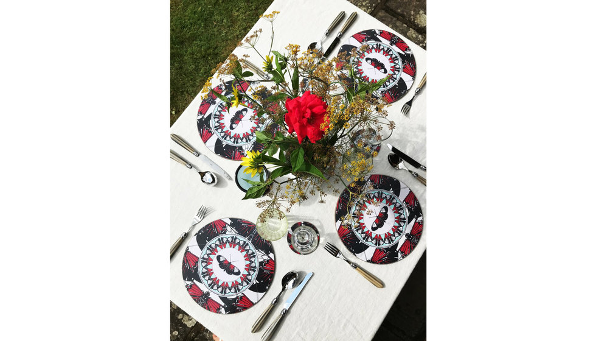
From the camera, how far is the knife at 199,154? It's 1.36 m away.
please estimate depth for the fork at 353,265 About 1.26 m from the camera.
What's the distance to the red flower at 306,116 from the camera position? Its depth is about 0.94 m.
